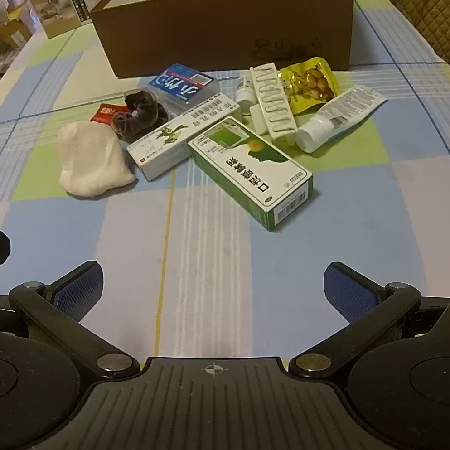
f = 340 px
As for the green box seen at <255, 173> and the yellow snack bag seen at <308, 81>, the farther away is the yellow snack bag.
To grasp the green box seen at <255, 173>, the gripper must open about 6.0 cm.
